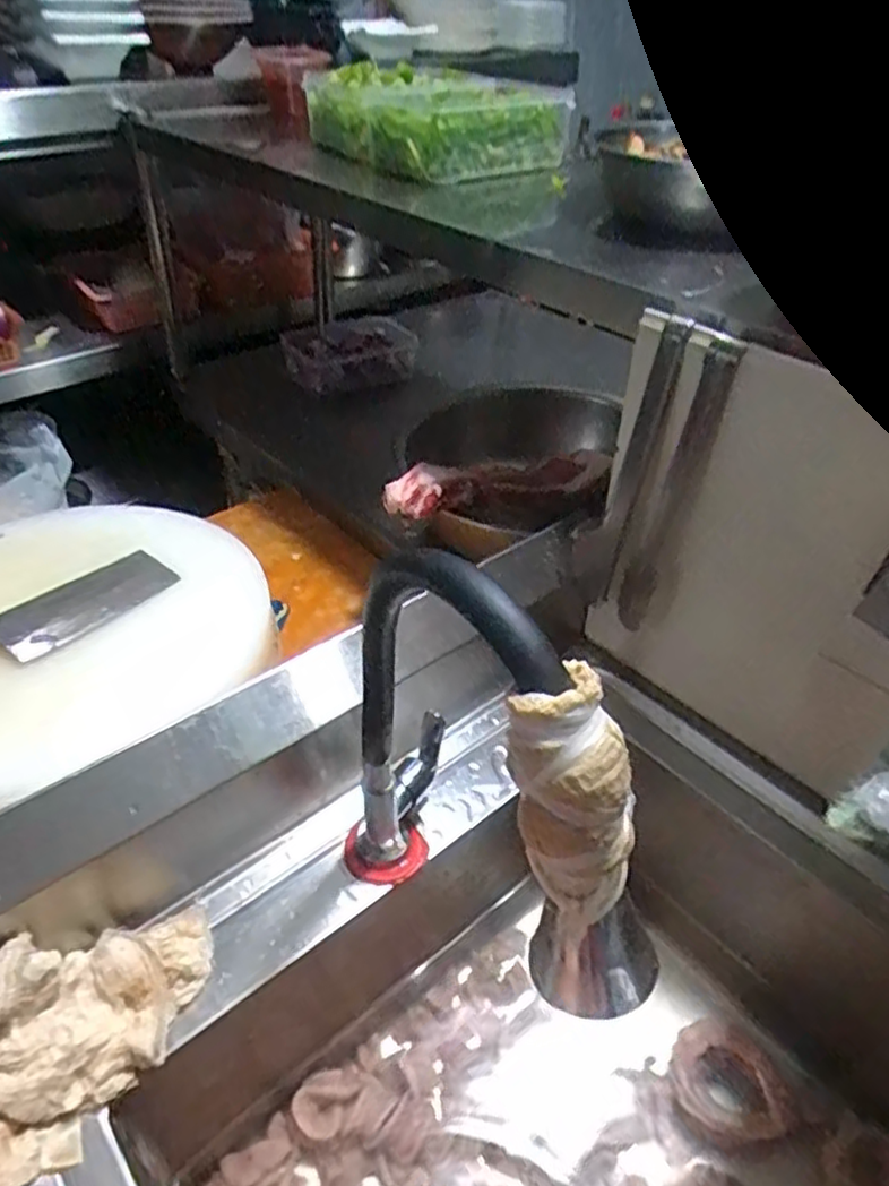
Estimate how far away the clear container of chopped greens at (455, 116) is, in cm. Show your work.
Endpoints: (307, 115), (568, 137)
True size ≈ 27.1 cm
Apparent size = √((568 − 307)² + (137 − 115)²) = 262 px
Focal length ≈ 760 px
Depth = focal length × true size ÷ apparent size = 760 × 27.1 ÷ 262 = 78.6 cm
